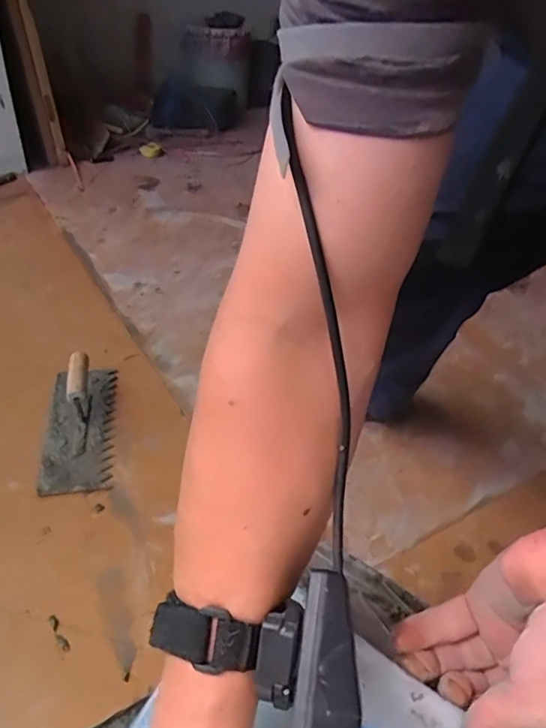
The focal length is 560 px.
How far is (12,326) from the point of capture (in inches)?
45.70

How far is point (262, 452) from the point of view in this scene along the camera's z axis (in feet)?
0.849

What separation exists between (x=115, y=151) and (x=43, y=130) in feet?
0.833

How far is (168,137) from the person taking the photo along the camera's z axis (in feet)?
7.067

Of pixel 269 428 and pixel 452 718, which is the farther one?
pixel 452 718

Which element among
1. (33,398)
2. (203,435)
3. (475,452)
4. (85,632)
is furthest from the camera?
(33,398)

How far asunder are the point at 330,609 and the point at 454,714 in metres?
0.113

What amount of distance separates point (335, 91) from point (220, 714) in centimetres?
27.2

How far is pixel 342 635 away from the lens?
0.827 feet

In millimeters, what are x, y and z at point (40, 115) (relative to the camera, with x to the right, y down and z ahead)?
(-780, -835, 1883)

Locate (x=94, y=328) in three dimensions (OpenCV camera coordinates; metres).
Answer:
(-0.376, -0.075, 1.183)

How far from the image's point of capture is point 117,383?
1.001 meters

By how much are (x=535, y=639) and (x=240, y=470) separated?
6.42 inches

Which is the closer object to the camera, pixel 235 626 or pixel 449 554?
pixel 235 626

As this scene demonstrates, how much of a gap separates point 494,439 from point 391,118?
823 mm

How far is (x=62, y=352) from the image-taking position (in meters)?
1.132

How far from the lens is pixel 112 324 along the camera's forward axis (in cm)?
120.7

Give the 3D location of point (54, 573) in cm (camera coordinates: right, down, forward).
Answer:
(-27.4, 26.3, 70.2)

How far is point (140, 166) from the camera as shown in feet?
6.401

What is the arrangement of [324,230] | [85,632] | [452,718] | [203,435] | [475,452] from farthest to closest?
[475,452] → [85,632] → [452,718] → [203,435] → [324,230]

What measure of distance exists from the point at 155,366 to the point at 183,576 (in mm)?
813

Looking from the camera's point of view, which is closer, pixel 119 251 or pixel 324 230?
pixel 324 230

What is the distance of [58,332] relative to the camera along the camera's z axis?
1162mm
